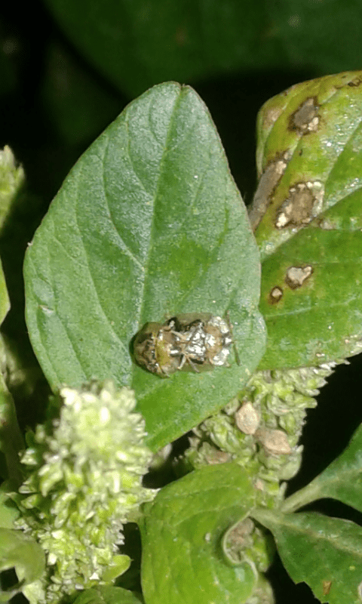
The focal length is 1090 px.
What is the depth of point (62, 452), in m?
0.067
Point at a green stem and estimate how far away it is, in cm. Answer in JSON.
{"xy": [301, 498], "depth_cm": 8.5}
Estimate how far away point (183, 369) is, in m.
0.078
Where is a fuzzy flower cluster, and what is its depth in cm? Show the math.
Location: (262, 426)
Edges: (191, 466), (333, 363)
Size in the image = sqrt((333 - 191)^2 + (466 - 363)^2) = 175 px
Real size: about 1.3 cm
Distance from the camera = focal length * real size / size in the image = 1090 * 1.3 / 175 = 8.1 cm
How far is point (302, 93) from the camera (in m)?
0.082
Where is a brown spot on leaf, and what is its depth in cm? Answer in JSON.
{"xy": [267, 188], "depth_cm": 8.4}
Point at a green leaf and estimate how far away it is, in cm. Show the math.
Location: (145, 258)
Edges: (148, 442), (161, 86)
Size in the image = sqrt((161 - 148)^2 + (442 - 86)^2) = 356 px
Real size: about 2.4 cm
Distance from the camera = focal length * real size / size in the image = 1090 * 2.4 / 356 = 7.3 cm
